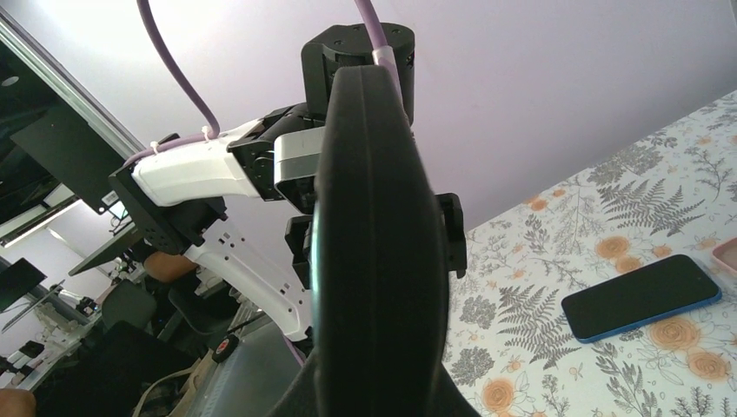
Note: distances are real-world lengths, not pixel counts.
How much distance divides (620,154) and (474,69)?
29.1cm

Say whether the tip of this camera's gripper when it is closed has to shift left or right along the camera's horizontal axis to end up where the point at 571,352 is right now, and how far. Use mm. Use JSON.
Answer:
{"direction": "right", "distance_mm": 41}

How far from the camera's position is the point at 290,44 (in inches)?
25.62

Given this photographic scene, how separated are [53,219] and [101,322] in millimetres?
1240

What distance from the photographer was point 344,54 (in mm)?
214

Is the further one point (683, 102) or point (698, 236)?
point (683, 102)

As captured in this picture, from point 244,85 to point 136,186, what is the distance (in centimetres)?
35.2

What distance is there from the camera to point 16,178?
149.96 inches

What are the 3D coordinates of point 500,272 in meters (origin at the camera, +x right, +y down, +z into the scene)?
(0.210, 0.098, 0.601)

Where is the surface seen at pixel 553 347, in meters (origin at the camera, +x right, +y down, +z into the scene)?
(0.043, 0.032, 0.087)

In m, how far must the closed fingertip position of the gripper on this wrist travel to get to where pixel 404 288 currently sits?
0.047

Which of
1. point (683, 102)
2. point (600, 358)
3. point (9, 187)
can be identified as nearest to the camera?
point (600, 358)

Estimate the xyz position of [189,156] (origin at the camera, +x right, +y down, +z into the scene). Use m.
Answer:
(-0.173, -0.053, 0.357)

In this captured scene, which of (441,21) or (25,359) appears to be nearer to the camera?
(441,21)

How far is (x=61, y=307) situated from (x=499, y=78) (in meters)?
3.536

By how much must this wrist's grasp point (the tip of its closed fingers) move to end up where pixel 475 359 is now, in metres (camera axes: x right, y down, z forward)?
(0.141, 0.166, 0.408)

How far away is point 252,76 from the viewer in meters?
0.682

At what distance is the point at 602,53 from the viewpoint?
0.624 meters

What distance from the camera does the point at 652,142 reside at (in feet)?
1.993

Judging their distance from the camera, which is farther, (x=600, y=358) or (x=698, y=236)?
(x=698, y=236)

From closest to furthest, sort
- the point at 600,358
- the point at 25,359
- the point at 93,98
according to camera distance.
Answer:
1. the point at 600,358
2. the point at 93,98
3. the point at 25,359

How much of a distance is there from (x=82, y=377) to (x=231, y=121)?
1036mm

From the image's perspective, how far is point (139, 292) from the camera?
1.995 m

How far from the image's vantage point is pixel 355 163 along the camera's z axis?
0.062 m

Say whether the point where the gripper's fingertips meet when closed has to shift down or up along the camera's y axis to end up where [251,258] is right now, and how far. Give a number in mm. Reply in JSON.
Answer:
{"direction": "down", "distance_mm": 27}

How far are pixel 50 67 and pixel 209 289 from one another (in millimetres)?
979

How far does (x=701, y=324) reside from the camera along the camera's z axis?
37.0cm
